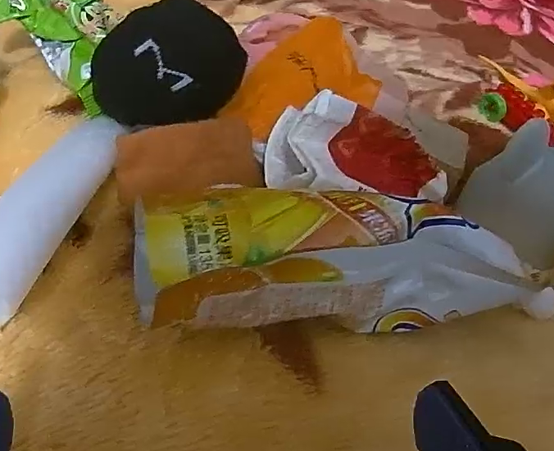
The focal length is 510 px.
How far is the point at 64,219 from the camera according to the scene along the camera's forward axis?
15.6 cm

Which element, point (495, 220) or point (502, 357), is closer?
point (502, 357)

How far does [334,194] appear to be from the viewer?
140mm

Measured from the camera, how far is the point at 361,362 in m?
0.148

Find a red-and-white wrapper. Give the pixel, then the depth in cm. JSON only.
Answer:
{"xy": [361, 148], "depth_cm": 18.8}

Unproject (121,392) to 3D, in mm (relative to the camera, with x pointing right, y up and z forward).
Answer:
(-41, -45, 126)

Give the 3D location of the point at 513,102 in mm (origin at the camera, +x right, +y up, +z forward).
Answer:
(160, 83, 306)

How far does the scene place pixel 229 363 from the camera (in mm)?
140

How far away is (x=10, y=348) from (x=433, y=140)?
0.637 feet

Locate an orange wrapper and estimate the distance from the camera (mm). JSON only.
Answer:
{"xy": [303, 74], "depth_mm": 227}

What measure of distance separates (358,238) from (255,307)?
0.107 feet

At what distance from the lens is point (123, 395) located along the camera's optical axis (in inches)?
4.92

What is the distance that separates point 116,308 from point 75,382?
0.032 meters

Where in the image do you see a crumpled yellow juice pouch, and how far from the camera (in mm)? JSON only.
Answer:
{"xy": [295, 262], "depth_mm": 126}

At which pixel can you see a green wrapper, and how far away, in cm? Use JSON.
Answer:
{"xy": [49, 8], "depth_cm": 22.6}

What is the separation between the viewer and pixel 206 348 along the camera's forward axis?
14.3 centimetres

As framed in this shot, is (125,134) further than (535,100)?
No

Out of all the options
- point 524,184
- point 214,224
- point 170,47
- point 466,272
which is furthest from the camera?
point 524,184

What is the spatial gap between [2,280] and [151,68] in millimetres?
90

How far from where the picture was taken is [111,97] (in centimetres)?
17.9

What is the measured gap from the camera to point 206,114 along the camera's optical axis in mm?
186
